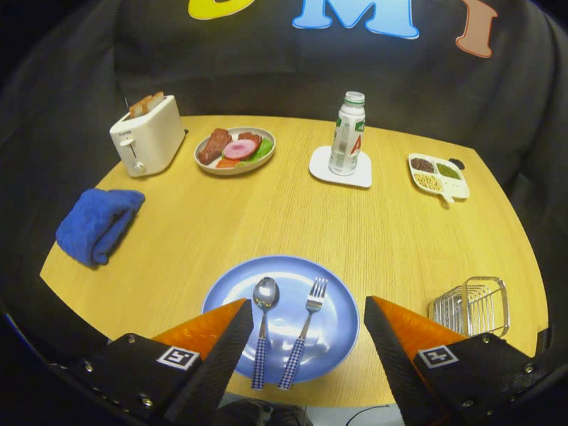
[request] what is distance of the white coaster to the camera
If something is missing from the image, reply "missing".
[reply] About 0.479 m.
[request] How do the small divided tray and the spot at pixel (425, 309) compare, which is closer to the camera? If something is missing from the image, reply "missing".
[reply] The spot at pixel (425, 309).
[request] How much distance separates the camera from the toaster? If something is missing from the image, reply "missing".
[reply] About 0.398 m.
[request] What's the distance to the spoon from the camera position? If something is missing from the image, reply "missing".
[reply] About 0.266 m.
